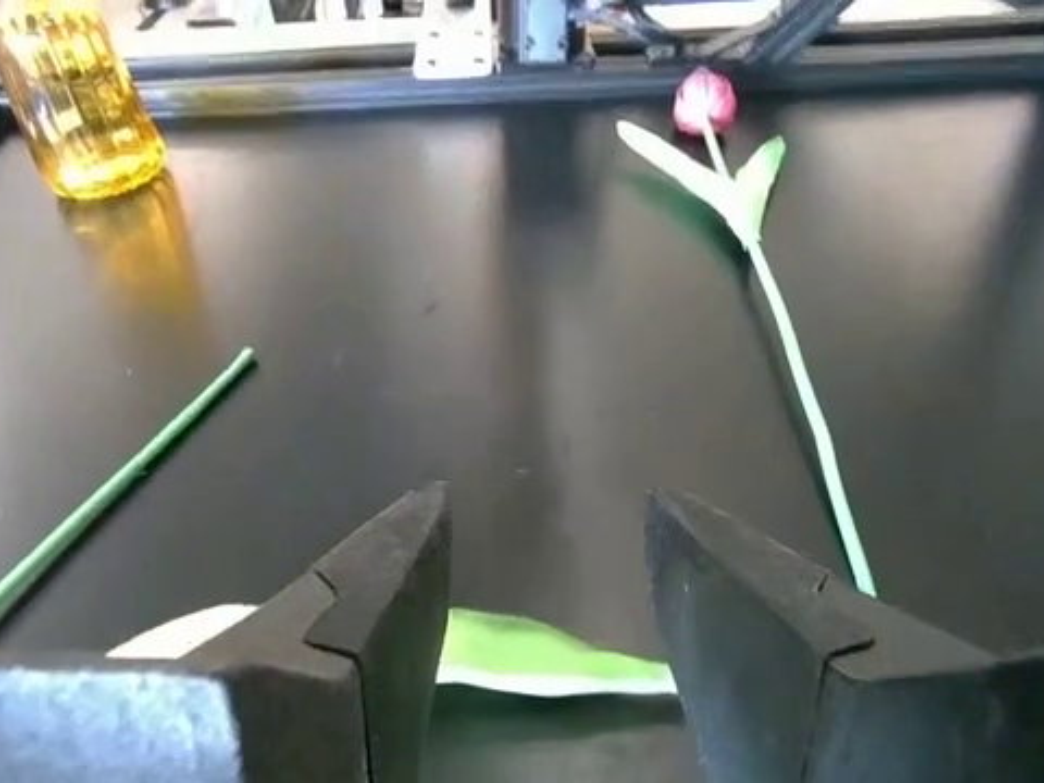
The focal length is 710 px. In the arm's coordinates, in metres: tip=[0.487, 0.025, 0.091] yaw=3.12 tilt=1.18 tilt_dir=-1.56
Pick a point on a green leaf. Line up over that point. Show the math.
Green leaf: at (531, 651)
Going straight down, the gripper lands at: (559, 758)
Error right in the picture ≈ -0.006 m
Error up in the picture ≈ 0.017 m
Picture right, in the arm's axes = (cos(yaw), sin(yaw)) = (cos(3.12), sin(3.12)) = (-1.000, 0.022)
Picture up, in the arm's axes = (-sin(yaw), cos(yaw)) = (-0.022, -1.000)
Move = error right * picture right + error up * picture up = -0.006 * (-1.000, 0.022) + 0.017 * (-0.022, -1.000) = (0.006, -0.017) m
New position = tip + move = (0.487, 0.025) + (0.006, -0.017) = (0.493, 0.008) m
Distance to move = sqrt(0.006^2 + (-0.017)^2) = 0.018 m
Lined up before the move (within 0.02 m)? 0.018 < 0.02, so yes
